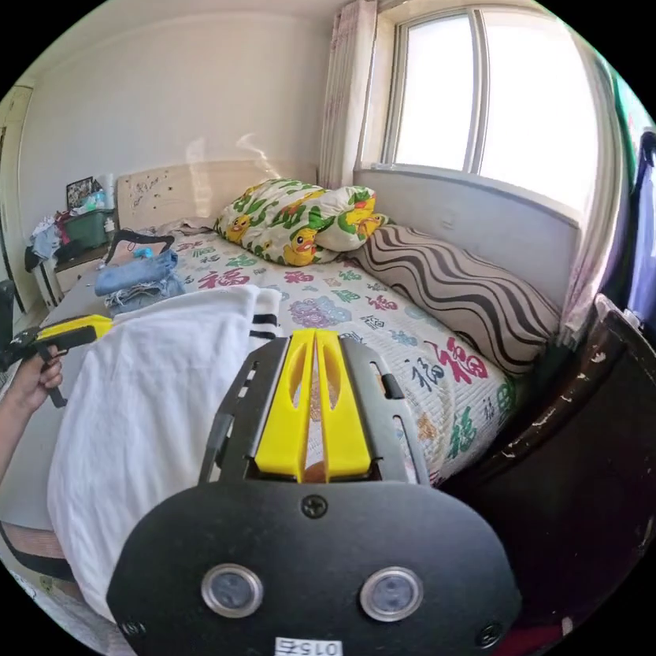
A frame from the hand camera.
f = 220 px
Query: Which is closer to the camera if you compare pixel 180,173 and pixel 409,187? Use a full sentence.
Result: Looking at pixel 180,173 and pixel 409,187, what sits nearer the lens is pixel 409,187.
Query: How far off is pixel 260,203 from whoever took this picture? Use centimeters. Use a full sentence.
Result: The range from the camera to pixel 260,203 is 120.6 cm.
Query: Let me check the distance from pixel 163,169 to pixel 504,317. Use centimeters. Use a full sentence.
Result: Measured point to point, pixel 163,169 and pixel 504,317 are 256.4 cm apart.
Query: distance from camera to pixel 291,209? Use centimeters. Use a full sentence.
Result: In this image, the depth of pixel 291,209 is roughly 105.5 cm.
